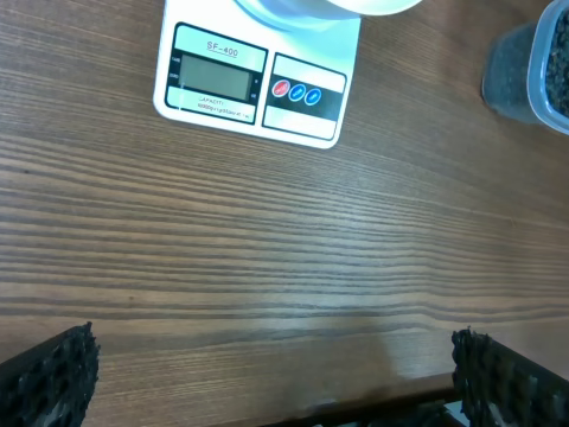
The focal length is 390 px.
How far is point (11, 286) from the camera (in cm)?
24.7
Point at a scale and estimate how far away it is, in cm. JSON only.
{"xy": [255, 65], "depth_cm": 27.8}
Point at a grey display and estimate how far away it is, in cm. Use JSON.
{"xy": [210, 77], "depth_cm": 26.6}
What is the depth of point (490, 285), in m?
0.489
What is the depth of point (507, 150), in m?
0.465
